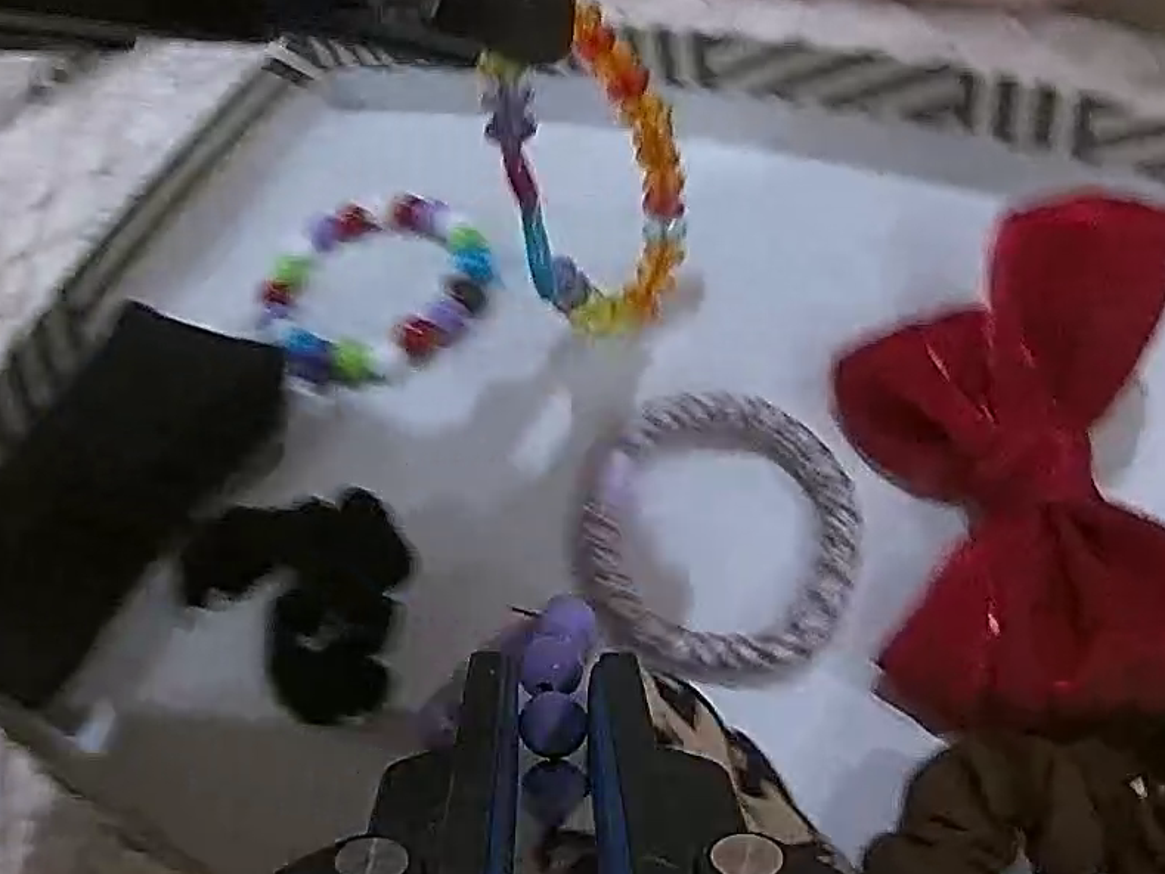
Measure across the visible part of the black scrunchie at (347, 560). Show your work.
True size ~ 4.3 cm
Opposite edges: (286, 509), (322, 722)
Size in pixels = sqrt((322 - 286)**2 + (722 - 509)**2) = 216 px
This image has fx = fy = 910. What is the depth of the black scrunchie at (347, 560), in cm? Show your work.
Depth = focal length * true size / size in pixels = 910 * 4.3 / 216 = 18.1 cm
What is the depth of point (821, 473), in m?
0.176
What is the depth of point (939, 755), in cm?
12.7
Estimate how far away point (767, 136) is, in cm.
23.0
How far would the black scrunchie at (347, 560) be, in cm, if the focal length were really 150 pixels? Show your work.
Depth = focal length * true size / size in pixels = 150 * 4.3 / 216 = 3.0 cm
